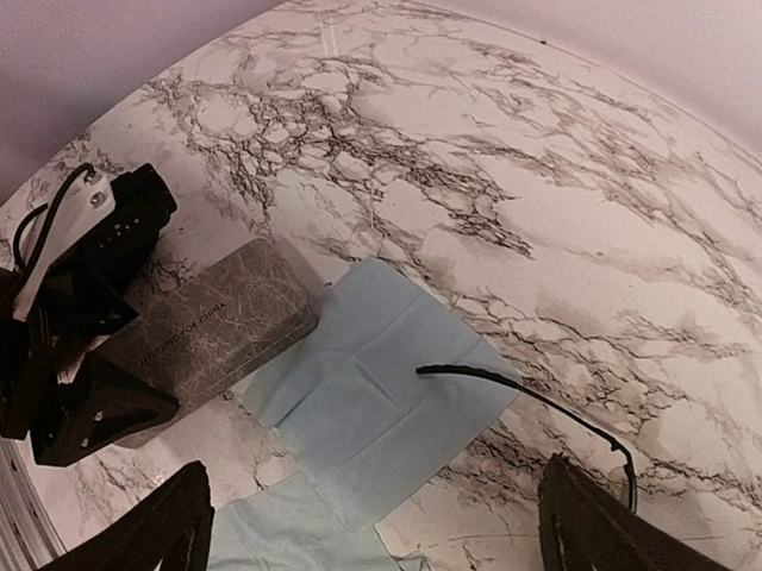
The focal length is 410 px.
Looking down the gripper's axis, the fingertips are behind the blue cloth near x=369, y=427 by 11 centimetres.
